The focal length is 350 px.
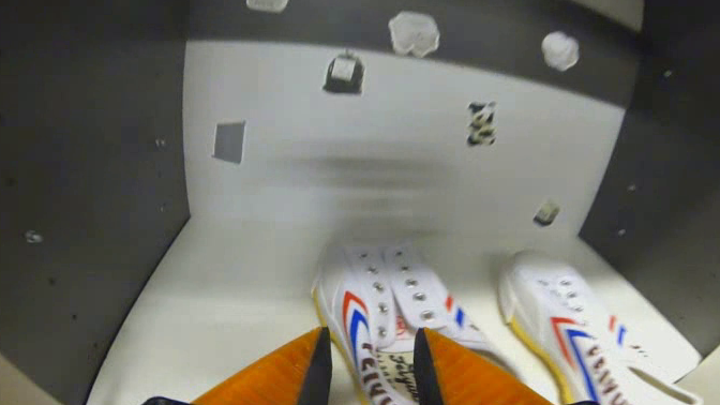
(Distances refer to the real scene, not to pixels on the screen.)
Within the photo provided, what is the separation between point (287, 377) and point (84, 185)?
13.0 cm

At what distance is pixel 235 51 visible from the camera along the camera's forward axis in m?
0.21

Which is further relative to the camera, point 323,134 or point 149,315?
point 323,134

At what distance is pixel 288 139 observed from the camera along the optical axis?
25.0cm

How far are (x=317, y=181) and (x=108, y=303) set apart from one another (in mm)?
184

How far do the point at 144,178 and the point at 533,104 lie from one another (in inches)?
11.73

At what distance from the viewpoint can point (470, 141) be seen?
10.41 inches

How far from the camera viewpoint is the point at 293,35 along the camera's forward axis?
208 mm

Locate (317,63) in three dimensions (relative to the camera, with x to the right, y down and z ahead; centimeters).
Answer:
(-3.1, -11.0, 22.1)

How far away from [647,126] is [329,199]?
0.31m

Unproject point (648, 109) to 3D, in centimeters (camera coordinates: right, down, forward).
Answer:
(27.1, -9.7, 22.7)

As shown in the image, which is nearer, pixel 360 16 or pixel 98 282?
pixel 98 282

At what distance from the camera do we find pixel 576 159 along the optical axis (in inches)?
11.14

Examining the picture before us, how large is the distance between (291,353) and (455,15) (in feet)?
0.83

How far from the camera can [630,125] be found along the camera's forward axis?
25.2cm

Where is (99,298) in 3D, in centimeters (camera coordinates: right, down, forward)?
(-13.8, 5.8, 13.6)

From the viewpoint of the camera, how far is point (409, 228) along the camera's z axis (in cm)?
30.4

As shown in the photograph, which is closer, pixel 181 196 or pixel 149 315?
pixel 149 315

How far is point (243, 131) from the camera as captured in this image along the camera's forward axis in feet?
0.80

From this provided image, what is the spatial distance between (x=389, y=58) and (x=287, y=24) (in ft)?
0.25

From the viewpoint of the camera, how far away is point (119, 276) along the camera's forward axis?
0.520 feet
